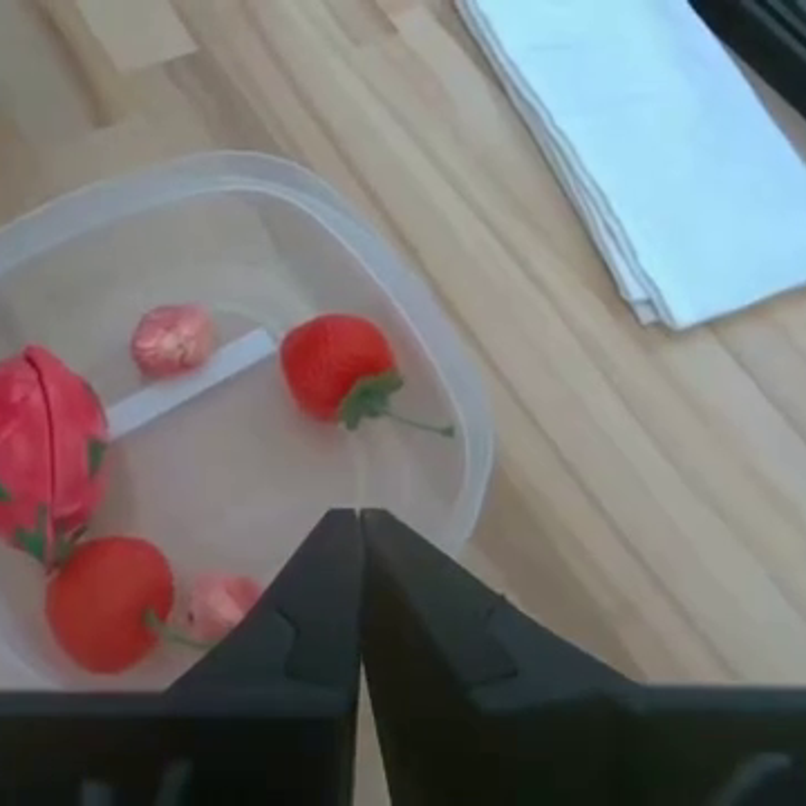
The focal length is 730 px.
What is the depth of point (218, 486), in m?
0.255
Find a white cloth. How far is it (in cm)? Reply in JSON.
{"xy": [717, 227], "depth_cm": 31.4}
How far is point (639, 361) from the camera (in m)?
0.295
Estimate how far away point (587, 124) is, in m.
0.332
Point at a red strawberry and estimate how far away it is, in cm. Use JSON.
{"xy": [339, 366], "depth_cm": 24.3}
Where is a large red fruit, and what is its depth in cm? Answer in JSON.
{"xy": [110, 589], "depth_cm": 20.8}
